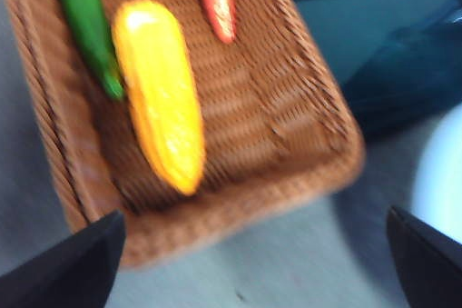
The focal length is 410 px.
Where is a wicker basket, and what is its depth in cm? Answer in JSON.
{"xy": [319, 130], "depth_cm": 31.1}
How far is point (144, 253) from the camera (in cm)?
23.1
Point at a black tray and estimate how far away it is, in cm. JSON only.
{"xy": [414, 38], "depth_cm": 44.8}
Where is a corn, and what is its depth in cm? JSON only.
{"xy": [161, 93], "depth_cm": 27.6}
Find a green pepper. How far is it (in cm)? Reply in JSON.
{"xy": [83, 3], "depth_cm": 30.5}
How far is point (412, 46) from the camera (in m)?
0.44
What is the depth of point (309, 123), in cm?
31.7
